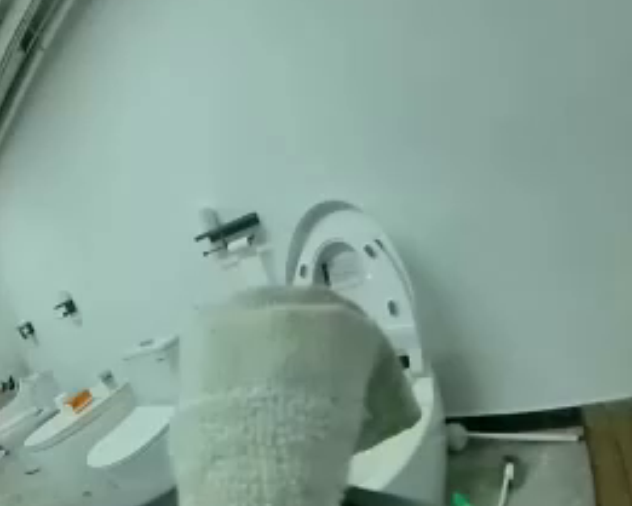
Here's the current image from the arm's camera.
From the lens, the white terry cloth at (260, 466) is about 6.4 cm away.
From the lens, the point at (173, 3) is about 134.1 cm away.
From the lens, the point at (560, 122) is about 94.9 cm away.
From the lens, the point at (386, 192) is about 120.7 cm away.
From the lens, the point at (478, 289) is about 115.2 cm away.
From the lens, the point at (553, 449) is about 102.0 cm away.
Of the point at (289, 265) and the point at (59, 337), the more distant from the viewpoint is the point at (59, 337).
